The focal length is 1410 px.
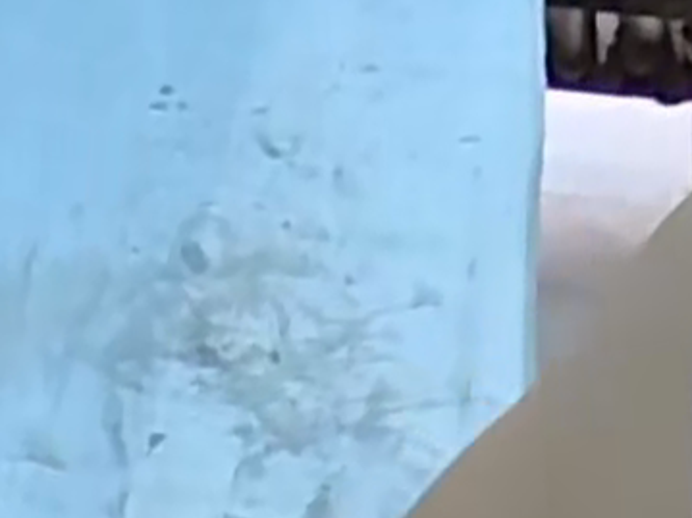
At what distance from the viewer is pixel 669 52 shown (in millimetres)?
1942

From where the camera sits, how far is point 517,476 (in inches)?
16.92

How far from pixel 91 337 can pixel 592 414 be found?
466 mm

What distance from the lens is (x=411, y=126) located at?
101.3cm

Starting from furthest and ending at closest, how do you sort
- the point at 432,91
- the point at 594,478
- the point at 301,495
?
the point at 432,91
the point at 301,495
the point at 594,478

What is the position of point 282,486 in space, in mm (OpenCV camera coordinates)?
(-35, 125, 775)

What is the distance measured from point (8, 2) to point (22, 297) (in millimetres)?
338

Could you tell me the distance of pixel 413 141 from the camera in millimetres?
1002

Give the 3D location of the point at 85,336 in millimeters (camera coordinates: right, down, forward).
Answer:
(-156, 46, 832)

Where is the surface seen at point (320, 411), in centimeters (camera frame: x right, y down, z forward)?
(-1.5, 8.8, 81.6)

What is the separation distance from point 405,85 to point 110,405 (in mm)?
372

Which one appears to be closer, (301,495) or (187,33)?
(301,495)

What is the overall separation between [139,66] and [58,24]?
90 mm

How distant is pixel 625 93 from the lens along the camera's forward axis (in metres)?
1.968

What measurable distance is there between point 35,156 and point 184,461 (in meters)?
0.263

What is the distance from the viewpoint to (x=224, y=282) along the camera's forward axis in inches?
35.12

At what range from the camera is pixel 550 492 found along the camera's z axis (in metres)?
0.426

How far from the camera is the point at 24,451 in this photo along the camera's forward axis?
781 mm

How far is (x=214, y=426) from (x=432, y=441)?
4.87 inches

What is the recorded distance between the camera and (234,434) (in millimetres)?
801

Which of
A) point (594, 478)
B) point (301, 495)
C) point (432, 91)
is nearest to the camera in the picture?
point (594, 478)
